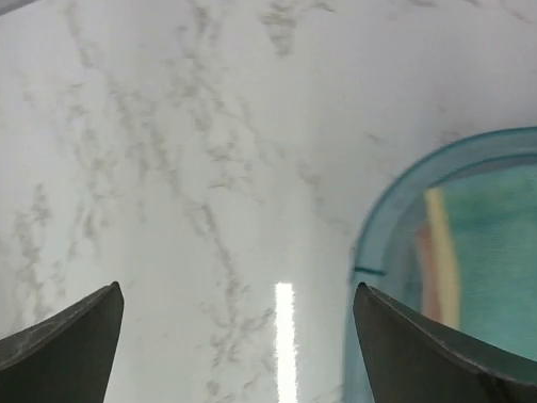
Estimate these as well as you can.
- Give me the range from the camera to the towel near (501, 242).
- 202 mm.
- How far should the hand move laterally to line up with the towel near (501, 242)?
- 129 mm to the right.
